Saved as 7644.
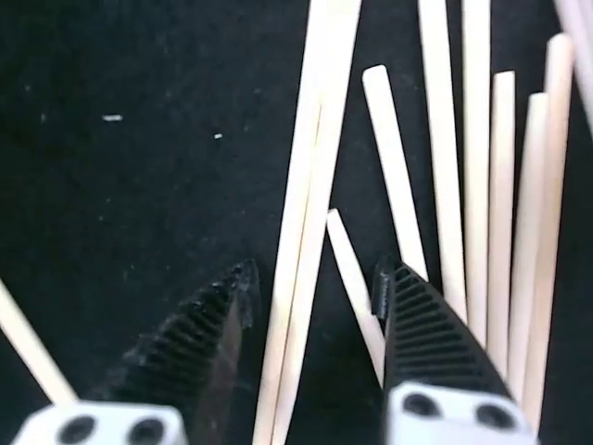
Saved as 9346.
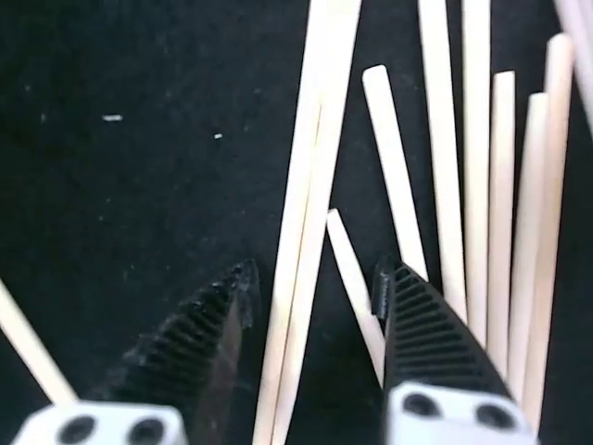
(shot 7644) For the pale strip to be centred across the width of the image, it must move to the right.
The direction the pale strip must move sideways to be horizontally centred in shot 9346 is right.
